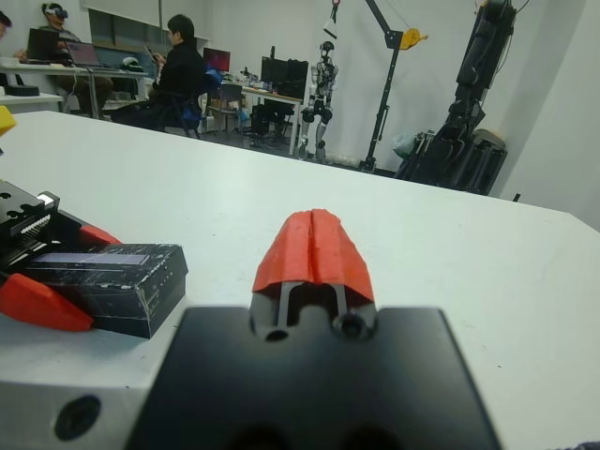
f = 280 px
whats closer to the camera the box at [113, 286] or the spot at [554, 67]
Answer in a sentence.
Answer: In the depth comparison of the box at [113, 286] and the spot at [554, 67], the closer one is the box at [113, 286].
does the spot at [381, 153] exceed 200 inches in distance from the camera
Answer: no
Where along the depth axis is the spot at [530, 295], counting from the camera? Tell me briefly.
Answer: The spot at [530, 295] is at a depth of 11.8 inches.
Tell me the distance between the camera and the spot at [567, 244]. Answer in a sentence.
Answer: Looking through the camera, the spot at [567, 244] is about 17.4 inches away.
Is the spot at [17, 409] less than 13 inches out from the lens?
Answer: yes
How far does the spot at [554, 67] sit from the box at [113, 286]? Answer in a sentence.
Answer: The distance separating the box at [113, 286] and the spot at [554, 67] is roughly 115.2 inches.
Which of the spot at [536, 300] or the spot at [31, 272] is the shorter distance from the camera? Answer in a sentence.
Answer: Between the spot at [536, 300] and the spot at [31, 272], the one more in the foreground is the spot at [31, 272].
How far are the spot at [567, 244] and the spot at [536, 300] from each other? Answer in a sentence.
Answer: The straight-line distance between the spot at [567, 244] and the spot at [536, 300] is 9.3 inches.
